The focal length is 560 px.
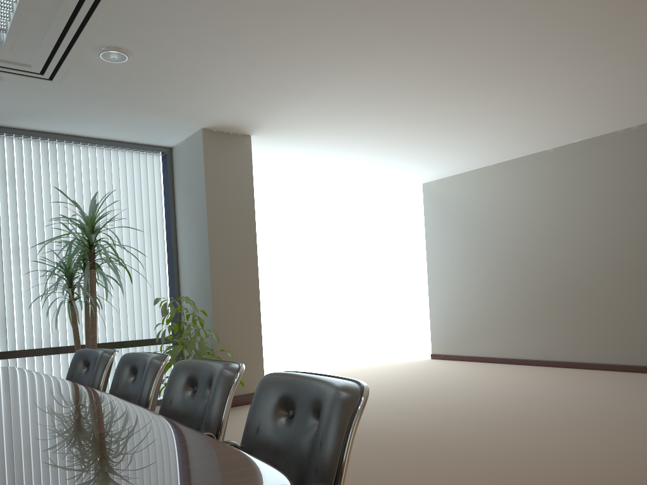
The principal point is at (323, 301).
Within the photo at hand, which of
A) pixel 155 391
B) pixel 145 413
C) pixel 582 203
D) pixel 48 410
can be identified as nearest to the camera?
pixel 145 413

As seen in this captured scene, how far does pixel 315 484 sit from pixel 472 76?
449 centimetres

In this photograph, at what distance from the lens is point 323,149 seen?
7106 mm

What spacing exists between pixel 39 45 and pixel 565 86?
4584 millimetres

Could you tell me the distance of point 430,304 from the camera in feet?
31.5

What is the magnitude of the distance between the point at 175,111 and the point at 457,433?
3976 mm

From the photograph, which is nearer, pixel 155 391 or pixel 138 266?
pixel 155 391

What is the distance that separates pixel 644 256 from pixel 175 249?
5.70 meters

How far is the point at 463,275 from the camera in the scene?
902 centimetres

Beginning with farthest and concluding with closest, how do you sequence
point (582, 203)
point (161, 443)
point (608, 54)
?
point (582, 203)
point (608, 54)
point (161, 443)

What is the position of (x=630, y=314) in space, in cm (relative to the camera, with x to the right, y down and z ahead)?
(384, 16, 698)

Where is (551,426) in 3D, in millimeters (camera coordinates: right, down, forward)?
(1830, 1003, 4475)

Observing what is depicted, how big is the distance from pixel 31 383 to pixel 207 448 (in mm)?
2066

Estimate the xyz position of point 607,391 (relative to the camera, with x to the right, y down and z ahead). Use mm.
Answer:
(2957, 939, 5801)

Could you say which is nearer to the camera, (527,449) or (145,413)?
(145,413)

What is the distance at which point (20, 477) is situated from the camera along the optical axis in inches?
49.4

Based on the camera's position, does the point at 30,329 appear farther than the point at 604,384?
No

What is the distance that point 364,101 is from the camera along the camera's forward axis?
548 cm

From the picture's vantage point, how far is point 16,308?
18.8 feet

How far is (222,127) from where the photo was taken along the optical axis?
601cm

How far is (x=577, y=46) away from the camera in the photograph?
14.7ft

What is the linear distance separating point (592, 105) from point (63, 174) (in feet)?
18.8

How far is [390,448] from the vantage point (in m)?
4.09
